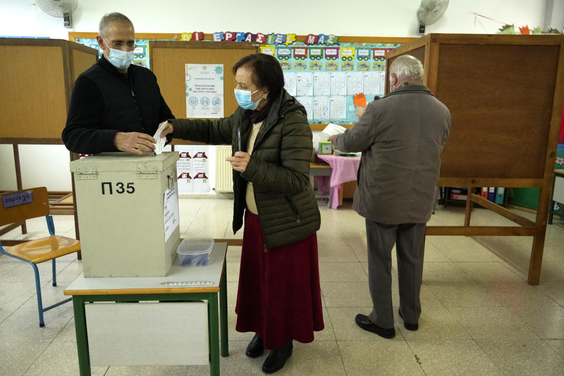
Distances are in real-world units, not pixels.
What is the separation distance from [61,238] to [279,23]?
3855 mm

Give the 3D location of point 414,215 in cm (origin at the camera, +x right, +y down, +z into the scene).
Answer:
(72, 15, 209)

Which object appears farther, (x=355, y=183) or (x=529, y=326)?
(x=355, y=183)

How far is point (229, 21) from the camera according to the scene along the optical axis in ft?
16.8

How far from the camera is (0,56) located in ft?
10.1

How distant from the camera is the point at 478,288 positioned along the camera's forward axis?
9.34ft

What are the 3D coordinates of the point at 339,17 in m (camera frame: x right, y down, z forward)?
(0.77, -2.28, 5.16)

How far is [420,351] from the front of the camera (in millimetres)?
2072

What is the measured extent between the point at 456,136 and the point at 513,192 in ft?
10.6

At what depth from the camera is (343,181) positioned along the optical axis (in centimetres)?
457

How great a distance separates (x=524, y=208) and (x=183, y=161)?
15.2 feet

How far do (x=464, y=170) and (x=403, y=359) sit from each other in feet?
4.54

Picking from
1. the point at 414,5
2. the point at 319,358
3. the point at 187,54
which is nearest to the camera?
the point at 319,358

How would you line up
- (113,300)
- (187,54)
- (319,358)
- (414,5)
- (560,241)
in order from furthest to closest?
(414,5)
(560,241)
(187,54)
(319,358)
(113,300)

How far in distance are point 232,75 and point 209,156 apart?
2.38 meters

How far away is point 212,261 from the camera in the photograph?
62.5 inches

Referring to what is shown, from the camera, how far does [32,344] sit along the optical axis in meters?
2.10

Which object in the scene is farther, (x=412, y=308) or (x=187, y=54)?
(x=187, y=54)

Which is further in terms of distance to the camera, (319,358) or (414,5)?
(414,5)

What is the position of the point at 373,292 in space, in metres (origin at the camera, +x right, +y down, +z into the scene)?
(0.52, 0.60, 2.21)

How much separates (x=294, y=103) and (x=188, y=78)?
192cm

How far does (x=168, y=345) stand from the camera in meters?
1.40

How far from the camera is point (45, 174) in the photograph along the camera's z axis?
532 centimetres
